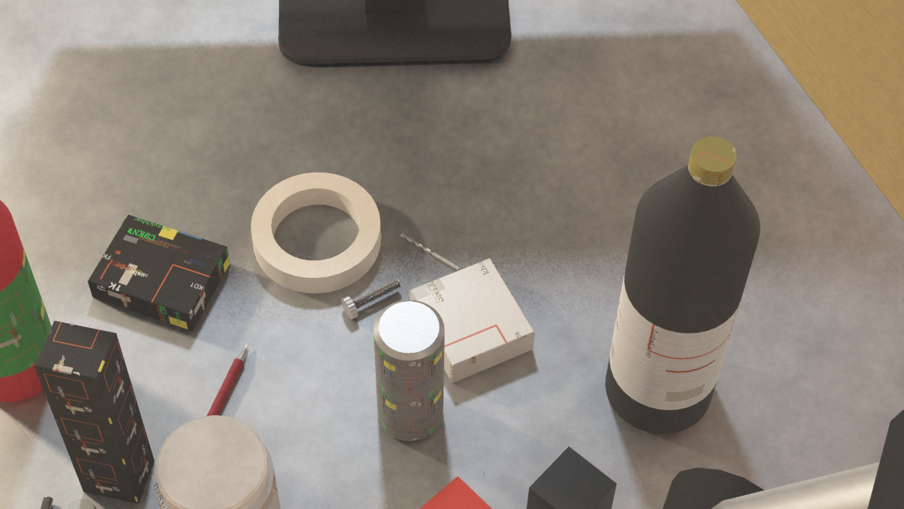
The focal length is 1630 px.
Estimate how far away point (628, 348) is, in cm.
124.4
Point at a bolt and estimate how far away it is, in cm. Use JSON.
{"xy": [367, 298], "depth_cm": 136.9}
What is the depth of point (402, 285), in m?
1.393
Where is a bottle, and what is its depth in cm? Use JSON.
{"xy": [681, 291], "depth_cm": 114.4}
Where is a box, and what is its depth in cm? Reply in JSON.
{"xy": [159, 272], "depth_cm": 136.5}
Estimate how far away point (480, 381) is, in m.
1.341
